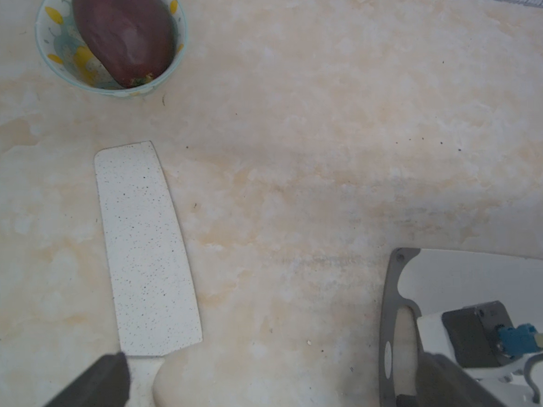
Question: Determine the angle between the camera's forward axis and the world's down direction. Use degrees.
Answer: 16

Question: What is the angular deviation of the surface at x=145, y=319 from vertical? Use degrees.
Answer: 87

